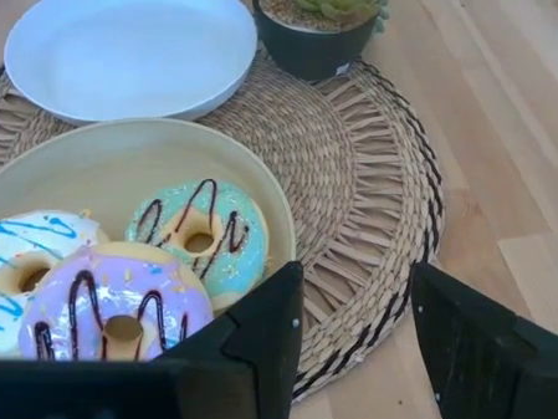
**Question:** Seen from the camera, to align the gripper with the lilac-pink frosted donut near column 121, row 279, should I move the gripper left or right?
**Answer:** left

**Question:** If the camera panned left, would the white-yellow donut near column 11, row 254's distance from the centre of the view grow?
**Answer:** no

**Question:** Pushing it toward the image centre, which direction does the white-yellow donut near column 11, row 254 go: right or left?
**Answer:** right

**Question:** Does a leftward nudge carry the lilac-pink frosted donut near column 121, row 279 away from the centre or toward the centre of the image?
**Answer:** away from the centre

